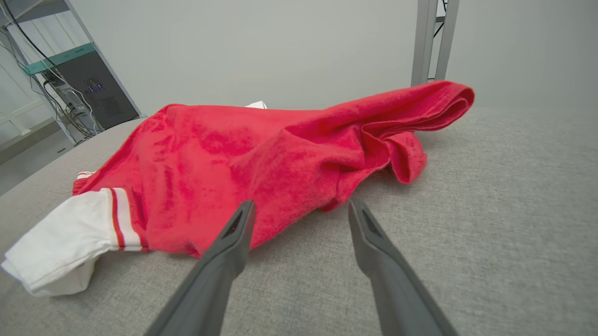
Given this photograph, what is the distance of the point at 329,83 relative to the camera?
0.576 m

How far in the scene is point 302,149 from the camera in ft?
0.409

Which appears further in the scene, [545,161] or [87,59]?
[87,59]

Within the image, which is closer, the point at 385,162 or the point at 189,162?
the point at 385,162

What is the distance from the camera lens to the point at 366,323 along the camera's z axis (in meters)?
0.107

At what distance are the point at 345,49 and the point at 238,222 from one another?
1.782 ft

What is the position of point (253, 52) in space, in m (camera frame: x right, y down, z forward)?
(-0.117, -0.347, 0.591)

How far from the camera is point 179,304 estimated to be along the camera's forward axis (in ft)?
0.194

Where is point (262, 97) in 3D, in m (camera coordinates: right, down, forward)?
(-0.105, -0.261, 0.670)

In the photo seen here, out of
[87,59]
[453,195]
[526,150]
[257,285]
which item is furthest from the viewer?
[87,59]

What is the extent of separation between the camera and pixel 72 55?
123.1 centimetres

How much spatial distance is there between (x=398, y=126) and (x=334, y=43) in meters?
0.439

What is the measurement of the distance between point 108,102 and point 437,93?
1911 millimetres

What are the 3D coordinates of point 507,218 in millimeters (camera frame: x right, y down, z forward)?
(123, 18, 132)

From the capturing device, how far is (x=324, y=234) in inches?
5.81

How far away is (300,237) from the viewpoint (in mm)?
149

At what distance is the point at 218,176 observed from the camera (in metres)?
0.202

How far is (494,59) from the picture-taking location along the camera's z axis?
1.414ft

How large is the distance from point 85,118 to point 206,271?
1.913 metres

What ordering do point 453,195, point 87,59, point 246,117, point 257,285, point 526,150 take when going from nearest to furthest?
point 257,285
point 453,195
point 526,150
point 246,117
point 87,59

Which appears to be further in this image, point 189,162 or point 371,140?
point 189,162

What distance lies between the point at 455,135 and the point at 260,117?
189 mm

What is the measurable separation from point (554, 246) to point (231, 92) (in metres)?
0.748
